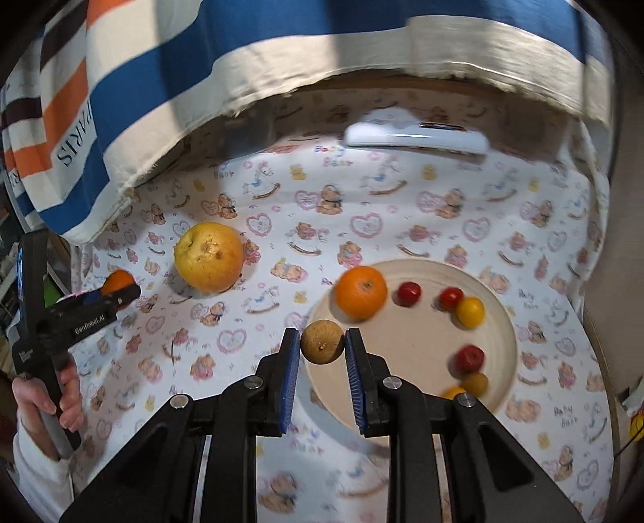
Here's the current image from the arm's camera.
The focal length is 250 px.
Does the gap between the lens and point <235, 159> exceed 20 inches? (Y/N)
N.
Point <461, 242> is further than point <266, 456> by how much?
Point <461, 242> is farther from the camera than point <266, 456> by 4.1 inches.
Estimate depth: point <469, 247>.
The camera's distance to point <469, 247> comes out to 10.1 inches.
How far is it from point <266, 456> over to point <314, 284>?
The straight-line distance between point <266, 456> and point <314, 284> is 7.7 inches.
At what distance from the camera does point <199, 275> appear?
Point <199, 275> has a depth from the camera of 10.1 inches.
